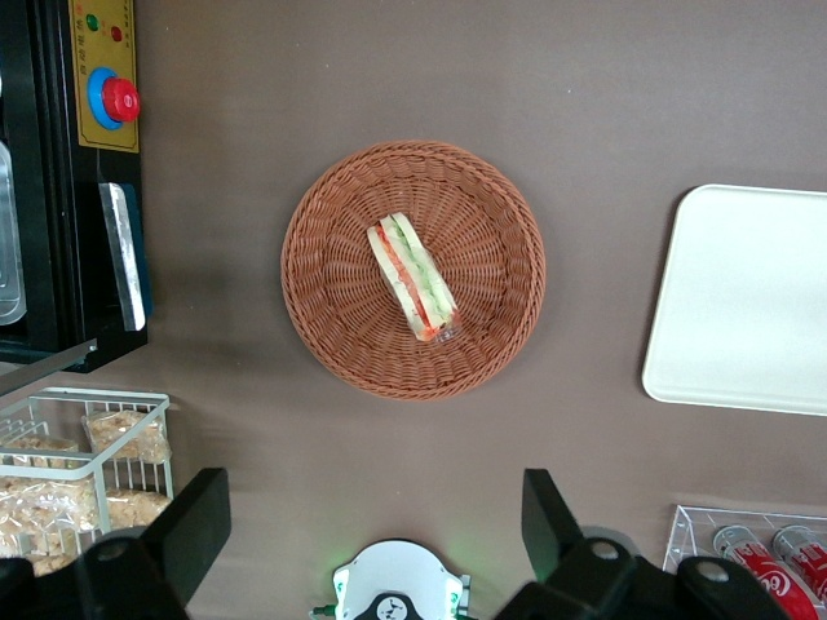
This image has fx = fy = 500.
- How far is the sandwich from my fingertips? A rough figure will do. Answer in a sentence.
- The straight-line distance between the gripper tips and the sandwich is 14 inches.
